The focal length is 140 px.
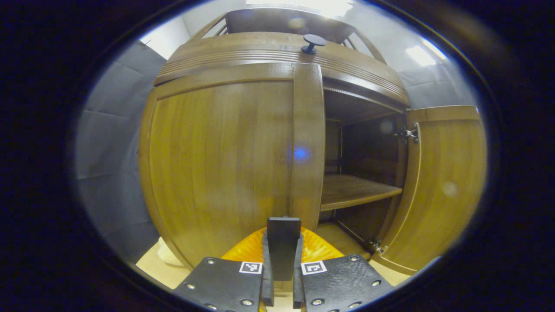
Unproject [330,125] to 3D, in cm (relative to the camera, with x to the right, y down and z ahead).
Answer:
(22.2, -15.4, 53.0)

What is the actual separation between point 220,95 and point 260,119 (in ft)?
0.193

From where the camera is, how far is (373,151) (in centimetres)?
36.3

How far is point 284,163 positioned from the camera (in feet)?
0.464

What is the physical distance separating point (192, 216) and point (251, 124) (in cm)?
14.7

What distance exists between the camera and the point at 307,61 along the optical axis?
14.6 cm

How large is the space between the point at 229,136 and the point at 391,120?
40.2 centimetres

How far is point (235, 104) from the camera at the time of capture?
0.135m

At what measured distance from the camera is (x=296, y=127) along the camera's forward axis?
0.138m

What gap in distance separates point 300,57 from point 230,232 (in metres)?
0.279

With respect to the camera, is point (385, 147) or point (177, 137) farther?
point (385, 147)

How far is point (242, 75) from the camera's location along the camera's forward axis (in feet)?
0.421

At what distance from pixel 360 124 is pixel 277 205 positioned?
1.500ft

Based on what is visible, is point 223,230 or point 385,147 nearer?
point 223,230

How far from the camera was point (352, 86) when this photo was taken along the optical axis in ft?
0.553

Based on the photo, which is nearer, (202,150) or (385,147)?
(202,150)

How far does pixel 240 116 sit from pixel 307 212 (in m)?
0.139

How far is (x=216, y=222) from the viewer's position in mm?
140

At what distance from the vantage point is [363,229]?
0.354m

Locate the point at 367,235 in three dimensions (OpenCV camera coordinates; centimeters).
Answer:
(30.7, 30.0, 32.4)

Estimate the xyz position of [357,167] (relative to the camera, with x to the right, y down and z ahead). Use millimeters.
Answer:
(293, 42, 447)
